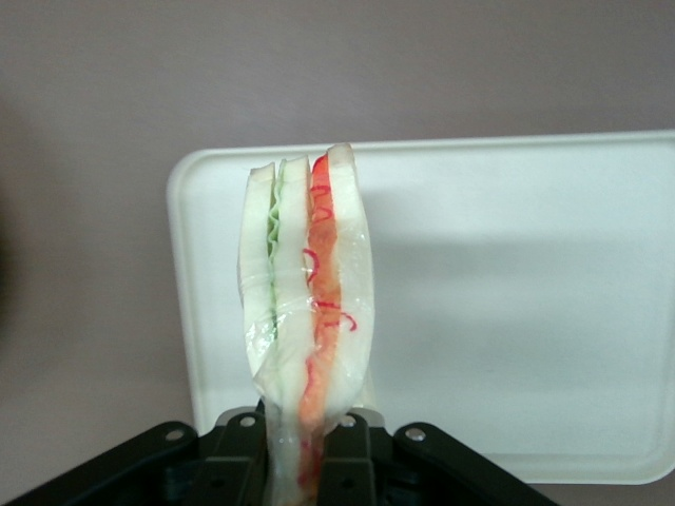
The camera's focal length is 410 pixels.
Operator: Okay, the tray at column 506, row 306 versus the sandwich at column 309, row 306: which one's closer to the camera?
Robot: The sandwich
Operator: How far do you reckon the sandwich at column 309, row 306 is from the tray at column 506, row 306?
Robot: 21.8 centimeters
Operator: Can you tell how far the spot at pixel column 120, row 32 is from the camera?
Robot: 28.5 centimeters
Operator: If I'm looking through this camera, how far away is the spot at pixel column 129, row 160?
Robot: 30.2 centimeters
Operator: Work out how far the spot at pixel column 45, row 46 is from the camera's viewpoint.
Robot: 28.9 centimeters
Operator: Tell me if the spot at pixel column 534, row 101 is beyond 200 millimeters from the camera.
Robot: Yes
